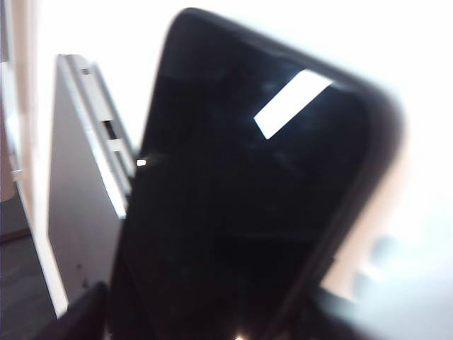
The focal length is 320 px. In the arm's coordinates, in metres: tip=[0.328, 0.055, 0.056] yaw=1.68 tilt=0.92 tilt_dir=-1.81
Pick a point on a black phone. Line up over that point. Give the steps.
Black phone: pixel (267, 146)
Where the gripper would land: (228, 281)
Error right in the image ≈ 0.011 m
Error up in the image ≈ 0.045 m
Image right, in the arm's axes = (cos(yaw), sin(yaw)) = (cos(1.68), sin(1.68)) = (-0.109, 0.994)
Image up, in the arm's axes = (-sin(yaw), cos(yaw)) = (-0.994, -0.109)
Move = error right × image right + error up × image up = 0.011 × (-0.109, 0.994) + 0.045 × (-0.994, -0.109) = (-0.046, 0.006) m
New position = tip + move = (0.328, 0.055) + (-0.046, 0.006) = (0.282, 0.061) m
Length of the move = √((-0.046)² + 0.006²) = 0.046 m
Lined up before moving (within 0.02 m)? 0.046 ≥ 0.02, so no
